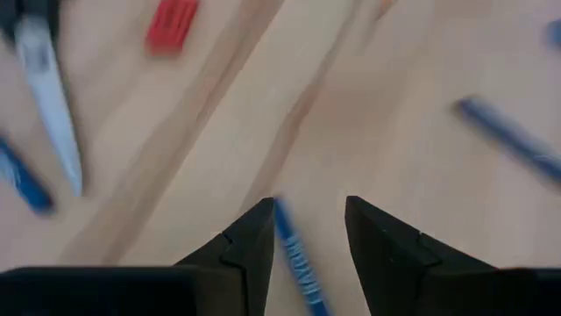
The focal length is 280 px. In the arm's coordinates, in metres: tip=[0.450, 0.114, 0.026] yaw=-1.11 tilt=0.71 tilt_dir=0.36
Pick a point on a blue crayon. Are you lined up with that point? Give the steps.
Blue crayon: pixel (294, 254)
Going straight down, the gripper lands at: (296, 219)
Error right in the picture ≈ -0.002 m
Error up in the picture ≈ -0.017 m
Picture right, in the arm's axes = (cos(yaw), sin(yaw)) = (cos(-1.11), sin(-1.11)) = (0.445, -0.896)
Picture up, in the arm's axes = (-sin(yaw), cos(yaw)) = (0.896, 0.445)
Move = error right × picture right + error up × picture up = -0.002 × (0.445, -0.896) + (-0.017) × (0.896, 0.445) = (-0.016, -0.006) m
Goal = tip + move = (0.450, 0.114) + (-0.016, -0.006) = (0.434, 0.108) m
Distance to move = √((-0.016)² + (-0.006)²) = 0.017 m
Lined up (within 0.02 m)? 0.017 < 0.02, so yes
